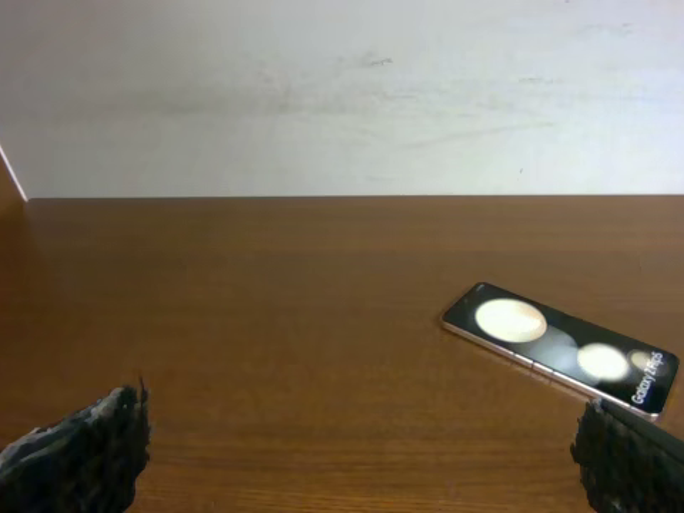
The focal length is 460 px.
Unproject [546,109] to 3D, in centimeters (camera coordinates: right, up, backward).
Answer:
(24.9, 17.9, -54.5)

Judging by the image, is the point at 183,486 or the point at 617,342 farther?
the point at 617,342

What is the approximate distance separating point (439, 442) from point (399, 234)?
0.285 metres

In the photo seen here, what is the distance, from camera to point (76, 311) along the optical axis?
453mm

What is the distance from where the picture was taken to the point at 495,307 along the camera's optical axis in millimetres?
395

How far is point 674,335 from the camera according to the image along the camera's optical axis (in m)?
0.355

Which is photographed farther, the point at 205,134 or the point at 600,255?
the point at 205,134

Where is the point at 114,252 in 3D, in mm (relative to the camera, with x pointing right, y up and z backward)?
(-262, 4, -552)

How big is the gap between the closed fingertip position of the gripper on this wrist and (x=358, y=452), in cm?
21.7

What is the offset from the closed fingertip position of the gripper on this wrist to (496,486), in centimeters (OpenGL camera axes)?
(8.5, -10.1, -16.8)

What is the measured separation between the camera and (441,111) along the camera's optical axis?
565 millimetres

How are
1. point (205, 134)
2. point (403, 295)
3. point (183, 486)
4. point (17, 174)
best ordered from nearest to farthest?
point (183, 486) → point (403, 295) → point (205, 134) → point (17, 174)

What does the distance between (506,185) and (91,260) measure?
51.4cm

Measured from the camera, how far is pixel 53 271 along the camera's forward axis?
1.724 feet

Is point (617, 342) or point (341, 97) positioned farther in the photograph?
point (341, 97)

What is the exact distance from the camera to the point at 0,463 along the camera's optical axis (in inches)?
2.66

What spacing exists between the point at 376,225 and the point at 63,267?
1.167ft

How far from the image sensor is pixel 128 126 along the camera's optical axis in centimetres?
63.3

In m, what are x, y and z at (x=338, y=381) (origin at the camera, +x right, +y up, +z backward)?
(-0.002, -0.093, -0.346)

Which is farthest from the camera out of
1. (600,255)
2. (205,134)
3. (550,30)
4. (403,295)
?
(205,134)

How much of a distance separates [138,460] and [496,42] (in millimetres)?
554

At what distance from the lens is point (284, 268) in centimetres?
49.1

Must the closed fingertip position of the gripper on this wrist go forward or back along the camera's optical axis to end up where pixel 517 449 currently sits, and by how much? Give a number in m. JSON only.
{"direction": "forward", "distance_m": 0.187}

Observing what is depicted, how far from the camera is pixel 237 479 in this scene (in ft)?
0.931

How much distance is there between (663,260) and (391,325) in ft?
0.974

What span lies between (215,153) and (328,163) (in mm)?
153

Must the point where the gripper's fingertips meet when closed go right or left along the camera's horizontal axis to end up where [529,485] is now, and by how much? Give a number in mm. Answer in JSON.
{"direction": "right", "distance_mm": 104}
